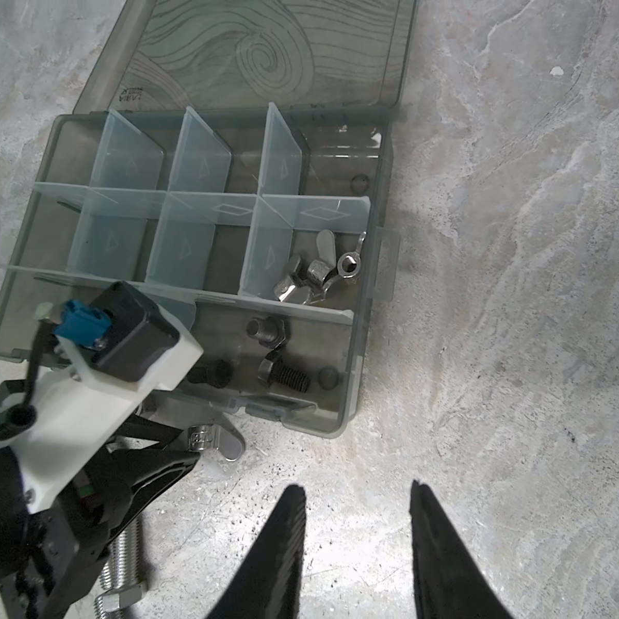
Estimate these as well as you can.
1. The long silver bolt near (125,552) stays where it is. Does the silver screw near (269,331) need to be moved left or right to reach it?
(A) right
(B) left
B
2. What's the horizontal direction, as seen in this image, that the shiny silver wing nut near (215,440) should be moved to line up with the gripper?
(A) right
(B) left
A
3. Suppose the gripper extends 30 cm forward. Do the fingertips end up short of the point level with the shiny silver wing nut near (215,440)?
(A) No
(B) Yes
A
